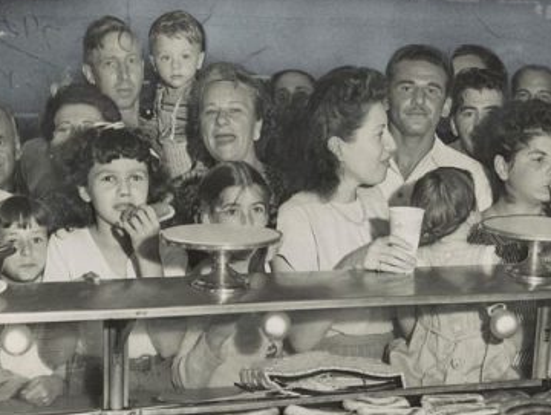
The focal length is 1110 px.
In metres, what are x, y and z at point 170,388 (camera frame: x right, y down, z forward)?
(-0.50, 0.85, 5.23)

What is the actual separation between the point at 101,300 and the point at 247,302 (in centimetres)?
58

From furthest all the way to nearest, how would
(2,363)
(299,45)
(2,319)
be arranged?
(299,45)
(2,363)
(2,319)

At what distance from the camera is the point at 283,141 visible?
6.01 metres

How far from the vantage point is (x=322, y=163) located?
5997 mm

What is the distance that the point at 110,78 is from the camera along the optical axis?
5.70 m

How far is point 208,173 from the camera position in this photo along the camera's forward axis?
5.76 meters

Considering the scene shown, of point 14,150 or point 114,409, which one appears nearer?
point 114,409

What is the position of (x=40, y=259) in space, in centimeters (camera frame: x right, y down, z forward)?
(-115, 25, 543)

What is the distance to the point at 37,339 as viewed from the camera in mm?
5125

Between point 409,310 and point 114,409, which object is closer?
point 114,409

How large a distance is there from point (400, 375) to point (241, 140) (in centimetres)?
158

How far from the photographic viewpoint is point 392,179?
244 inches

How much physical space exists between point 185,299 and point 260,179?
58.6 inches

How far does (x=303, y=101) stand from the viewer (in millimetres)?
6036

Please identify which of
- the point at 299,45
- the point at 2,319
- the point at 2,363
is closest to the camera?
the point at 2,319

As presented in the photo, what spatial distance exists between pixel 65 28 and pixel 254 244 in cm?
183

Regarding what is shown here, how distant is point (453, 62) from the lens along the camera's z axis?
249 inches

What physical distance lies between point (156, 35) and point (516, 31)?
83.3 inches

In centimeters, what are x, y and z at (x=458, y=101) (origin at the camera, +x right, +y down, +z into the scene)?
(104, -60, 635)

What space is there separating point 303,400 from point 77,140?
1764 millimetres

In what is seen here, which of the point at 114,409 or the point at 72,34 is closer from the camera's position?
the point at 114,409

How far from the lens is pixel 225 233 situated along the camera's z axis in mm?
4564
